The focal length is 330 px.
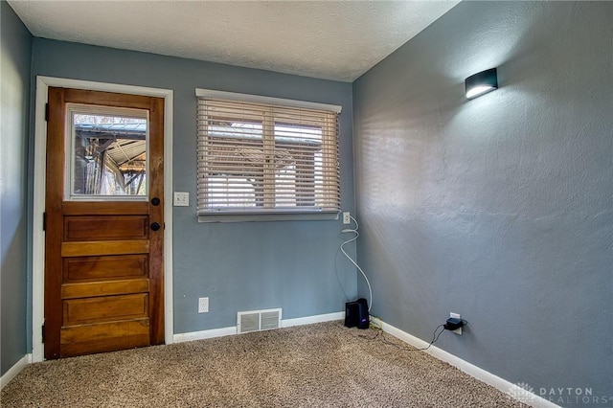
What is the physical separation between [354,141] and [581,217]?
204cm

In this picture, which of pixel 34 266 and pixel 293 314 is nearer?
pixel 34 266

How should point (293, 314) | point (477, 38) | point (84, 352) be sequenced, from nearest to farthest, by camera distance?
1. point (477, 38)
2. point (84, 352)
3. point (293, 314)

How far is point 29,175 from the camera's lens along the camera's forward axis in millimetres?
2289

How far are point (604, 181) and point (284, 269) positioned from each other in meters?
2.24

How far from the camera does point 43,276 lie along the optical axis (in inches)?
91.4

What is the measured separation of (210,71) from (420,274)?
2.36 m

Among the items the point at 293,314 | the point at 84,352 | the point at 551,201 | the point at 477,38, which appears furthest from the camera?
the point at 293,314

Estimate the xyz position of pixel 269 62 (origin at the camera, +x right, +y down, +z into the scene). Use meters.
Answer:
(-0.32, -1.22, 2.84)

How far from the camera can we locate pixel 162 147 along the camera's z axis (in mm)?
2627

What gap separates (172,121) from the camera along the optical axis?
8.72ft

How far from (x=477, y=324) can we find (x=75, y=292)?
274 centimetres

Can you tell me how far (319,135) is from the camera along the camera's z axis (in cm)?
314

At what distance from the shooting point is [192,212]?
2.69 metres

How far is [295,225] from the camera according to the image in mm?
2998

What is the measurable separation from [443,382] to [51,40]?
3500 millimetres

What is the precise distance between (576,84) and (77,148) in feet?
10.2

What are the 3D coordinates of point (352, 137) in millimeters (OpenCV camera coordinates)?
(460, -659, 3258)

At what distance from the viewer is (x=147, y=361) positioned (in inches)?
89.0

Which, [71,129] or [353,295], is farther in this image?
[353,295]

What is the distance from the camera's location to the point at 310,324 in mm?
2982

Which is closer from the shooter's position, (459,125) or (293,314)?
(459,125)

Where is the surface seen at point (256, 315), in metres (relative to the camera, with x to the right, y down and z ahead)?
(-0.43, 0.96, 2.83)
